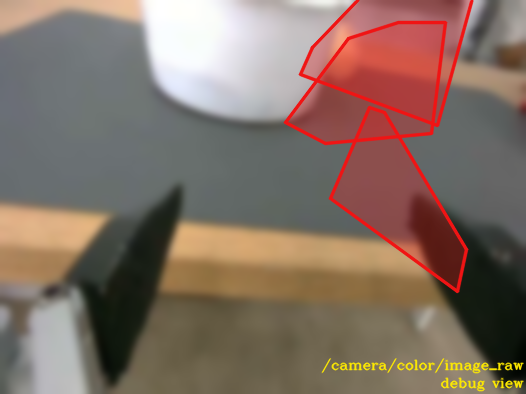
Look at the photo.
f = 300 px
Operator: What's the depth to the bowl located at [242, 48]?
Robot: 25.9 cm.
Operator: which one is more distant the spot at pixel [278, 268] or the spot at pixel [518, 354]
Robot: The spot at pixel [278, 268].
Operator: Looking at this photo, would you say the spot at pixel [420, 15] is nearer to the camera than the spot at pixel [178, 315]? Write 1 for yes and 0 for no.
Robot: 0
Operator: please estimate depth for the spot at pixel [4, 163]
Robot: 20.3 cm.
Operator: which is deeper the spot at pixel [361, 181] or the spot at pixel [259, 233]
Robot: The spot at pixel [361, 181].
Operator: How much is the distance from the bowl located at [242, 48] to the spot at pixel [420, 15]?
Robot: 327.2 cm.
